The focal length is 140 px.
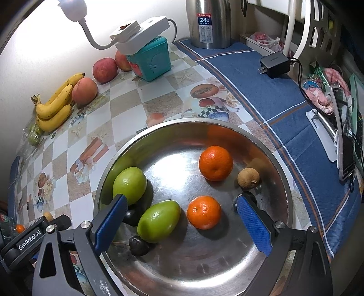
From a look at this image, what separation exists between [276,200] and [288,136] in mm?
113

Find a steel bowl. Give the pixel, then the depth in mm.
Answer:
[227, 268], 121 mm

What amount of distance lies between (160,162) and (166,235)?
96 millimetres

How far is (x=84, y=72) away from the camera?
0.979 ft

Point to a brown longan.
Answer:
[249, 177]

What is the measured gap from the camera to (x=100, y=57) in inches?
11.36

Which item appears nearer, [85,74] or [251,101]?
[251,101]

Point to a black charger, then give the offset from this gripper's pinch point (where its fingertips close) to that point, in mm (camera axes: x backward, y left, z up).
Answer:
[274,63], offset (-72, -200, 237)

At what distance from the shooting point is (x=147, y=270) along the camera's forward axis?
12.9 cm

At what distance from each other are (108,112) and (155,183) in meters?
0.18

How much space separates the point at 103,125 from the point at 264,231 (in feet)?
0.93

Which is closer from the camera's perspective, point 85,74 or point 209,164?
point 209,164

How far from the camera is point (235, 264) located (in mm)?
122

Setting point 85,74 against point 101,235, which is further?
point 85,74

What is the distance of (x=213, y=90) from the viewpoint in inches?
9.03

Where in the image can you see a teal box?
(151, 59)

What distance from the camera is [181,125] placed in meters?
0.17

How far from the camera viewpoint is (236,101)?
8.35 inches

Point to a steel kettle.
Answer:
[208, 22]

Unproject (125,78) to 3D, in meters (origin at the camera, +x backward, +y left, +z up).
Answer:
(-0.297, 0.143, 0.201)

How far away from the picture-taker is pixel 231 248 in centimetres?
13.3

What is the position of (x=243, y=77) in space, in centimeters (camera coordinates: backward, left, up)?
(-23.9, -13.1, 16.7)
